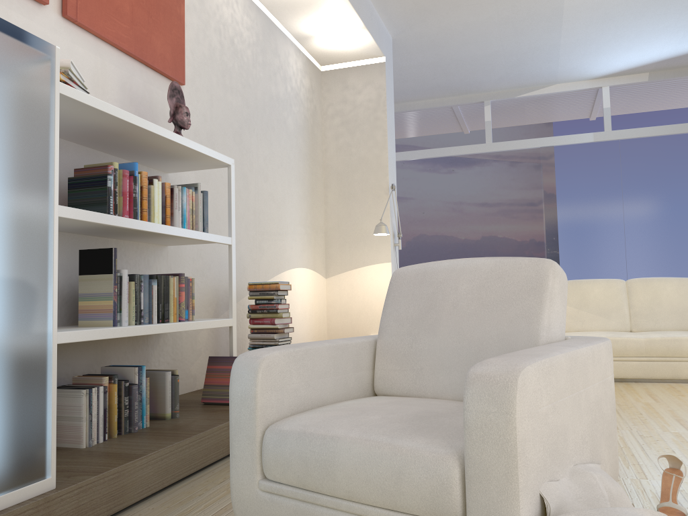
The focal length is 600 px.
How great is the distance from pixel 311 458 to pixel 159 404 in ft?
5.06

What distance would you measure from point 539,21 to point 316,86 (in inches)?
95.8

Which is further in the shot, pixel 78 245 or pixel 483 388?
pixel 78 245

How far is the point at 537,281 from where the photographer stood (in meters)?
1.90

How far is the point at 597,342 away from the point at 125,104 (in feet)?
8.86

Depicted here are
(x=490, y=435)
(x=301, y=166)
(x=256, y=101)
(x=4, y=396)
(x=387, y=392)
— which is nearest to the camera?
(x=490, y=435)

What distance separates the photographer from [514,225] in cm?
1449

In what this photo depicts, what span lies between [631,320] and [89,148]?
466cm

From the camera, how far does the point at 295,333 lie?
5416 mm

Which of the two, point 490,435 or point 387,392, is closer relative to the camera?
point 490,435

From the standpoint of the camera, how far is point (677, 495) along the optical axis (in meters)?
2.01

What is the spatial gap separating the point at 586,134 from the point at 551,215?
3.82ft

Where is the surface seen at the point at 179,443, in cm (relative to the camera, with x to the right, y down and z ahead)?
(-67, 75, 241)

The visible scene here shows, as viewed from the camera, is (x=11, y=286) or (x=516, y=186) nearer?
(x=11, y=286)

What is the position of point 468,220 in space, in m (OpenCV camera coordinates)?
(2.93, -0.89, 14.01)

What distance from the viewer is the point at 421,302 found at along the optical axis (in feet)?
6.95

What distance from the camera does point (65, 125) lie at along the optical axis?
2.63 meters

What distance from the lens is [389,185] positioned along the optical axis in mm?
6125

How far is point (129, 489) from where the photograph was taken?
83.1 inches

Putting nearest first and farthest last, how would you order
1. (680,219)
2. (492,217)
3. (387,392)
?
(387,392), (680,219), (492,217)

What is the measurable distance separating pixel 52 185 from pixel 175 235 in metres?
1.03

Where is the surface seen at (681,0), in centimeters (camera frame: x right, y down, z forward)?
(332, -254, 587)

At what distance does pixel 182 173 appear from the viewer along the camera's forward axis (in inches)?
149
